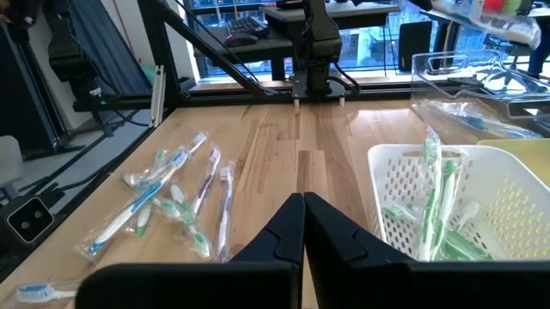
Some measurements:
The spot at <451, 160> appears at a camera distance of 308 millimeters.
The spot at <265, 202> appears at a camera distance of 379 millimeters.
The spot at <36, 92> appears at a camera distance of 2182 millimeters.
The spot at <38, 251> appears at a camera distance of 332 millimeters.
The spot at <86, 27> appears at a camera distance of 2449 millimeters.
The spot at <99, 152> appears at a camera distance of 2246 millimeters.
